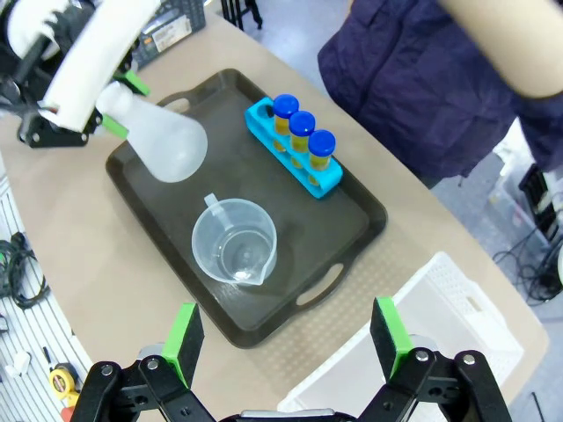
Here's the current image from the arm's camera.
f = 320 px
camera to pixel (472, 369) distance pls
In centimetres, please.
8.1 centimeters
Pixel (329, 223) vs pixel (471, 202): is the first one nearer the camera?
Yes
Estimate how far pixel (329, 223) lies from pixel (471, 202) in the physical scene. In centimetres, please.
129.9 centimeters
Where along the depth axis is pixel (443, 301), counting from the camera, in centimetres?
42.8 centimeters
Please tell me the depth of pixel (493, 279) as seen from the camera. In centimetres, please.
43.5 centimeters
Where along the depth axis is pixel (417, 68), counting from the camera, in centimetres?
41.2 centimeters
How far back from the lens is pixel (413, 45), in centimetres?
39.3 centimeters
